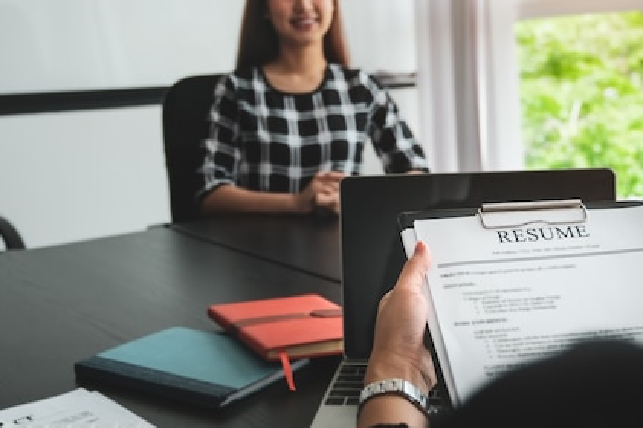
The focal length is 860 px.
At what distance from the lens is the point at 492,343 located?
2.51ft

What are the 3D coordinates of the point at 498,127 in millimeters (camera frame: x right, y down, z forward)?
(712, -347, 3444)

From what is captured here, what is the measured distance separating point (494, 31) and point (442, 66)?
1.03 feet

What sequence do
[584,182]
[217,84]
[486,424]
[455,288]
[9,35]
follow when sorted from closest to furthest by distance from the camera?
[486,424], [455,288], [584,182], [217,84], [9,35]

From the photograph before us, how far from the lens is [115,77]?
10.2 feet

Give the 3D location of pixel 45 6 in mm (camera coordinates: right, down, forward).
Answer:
(-913, -684, 2942)

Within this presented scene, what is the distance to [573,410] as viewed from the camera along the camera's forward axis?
18.0 inches

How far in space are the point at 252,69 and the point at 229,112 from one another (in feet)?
0.54

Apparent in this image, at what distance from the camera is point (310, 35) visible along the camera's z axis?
239 centimetres

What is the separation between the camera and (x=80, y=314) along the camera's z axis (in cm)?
135

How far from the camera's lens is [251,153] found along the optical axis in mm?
2398

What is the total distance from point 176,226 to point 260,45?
2.36ft

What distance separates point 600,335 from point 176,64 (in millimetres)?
2672

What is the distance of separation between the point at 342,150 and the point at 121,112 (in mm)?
1040

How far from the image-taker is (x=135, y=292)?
1450 mm

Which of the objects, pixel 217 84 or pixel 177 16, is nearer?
pixel 217 84

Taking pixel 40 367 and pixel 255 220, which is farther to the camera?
pixel 255 220

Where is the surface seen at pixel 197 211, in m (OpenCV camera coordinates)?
(-0.33, -0.01, 2.30)

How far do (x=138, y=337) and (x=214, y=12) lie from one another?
90.8 inches

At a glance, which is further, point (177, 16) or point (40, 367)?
point (177, 16)

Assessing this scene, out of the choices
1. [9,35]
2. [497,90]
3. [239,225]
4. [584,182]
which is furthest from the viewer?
[497,90]

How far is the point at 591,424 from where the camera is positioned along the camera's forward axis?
1.48 feet

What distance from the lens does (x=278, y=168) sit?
7.93 ft
